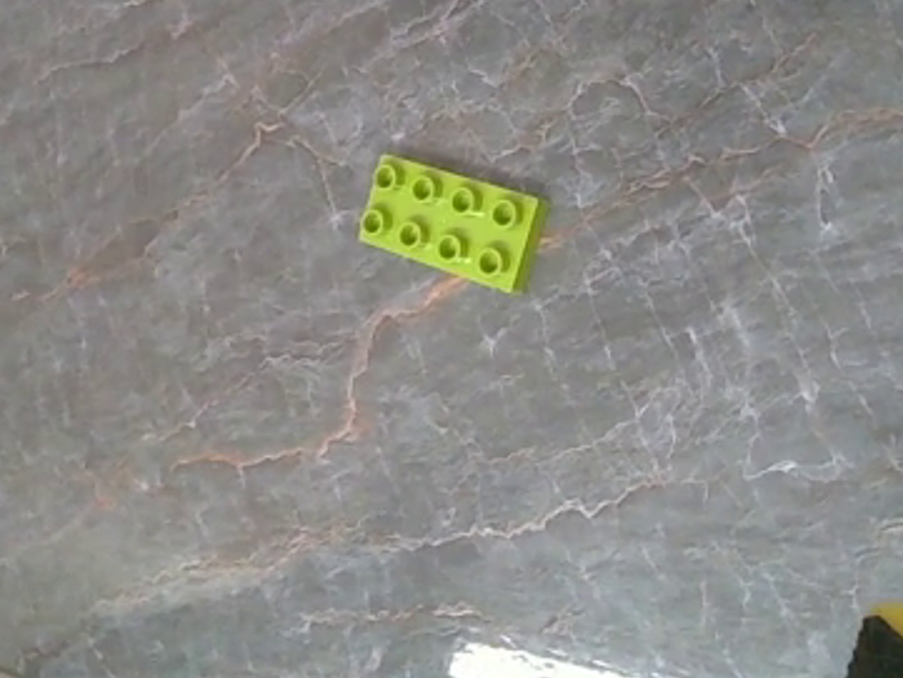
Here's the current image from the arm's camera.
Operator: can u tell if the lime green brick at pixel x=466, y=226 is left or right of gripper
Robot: Right
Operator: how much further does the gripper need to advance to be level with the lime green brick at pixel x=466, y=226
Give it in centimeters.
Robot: ~22.8 cm
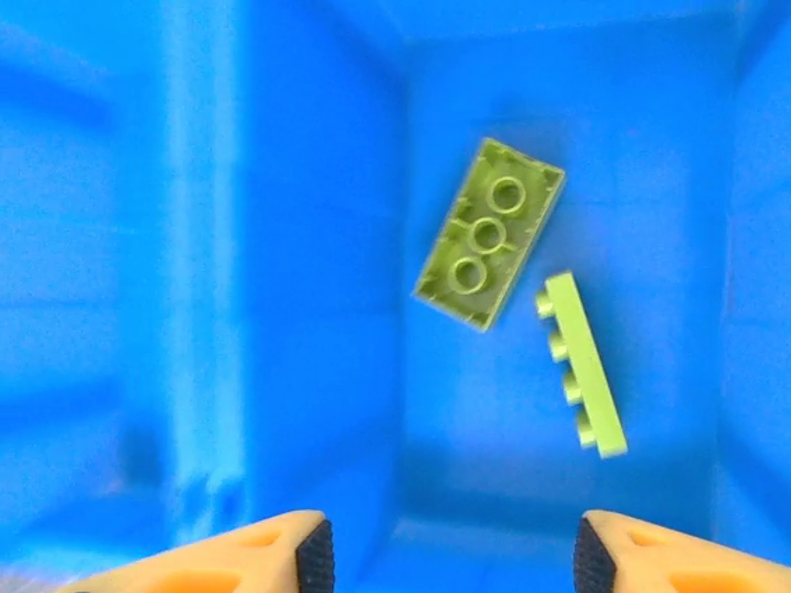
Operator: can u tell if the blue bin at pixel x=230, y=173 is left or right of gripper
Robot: Left
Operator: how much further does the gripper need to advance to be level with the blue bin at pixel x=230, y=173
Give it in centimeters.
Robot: ~6.2 cm
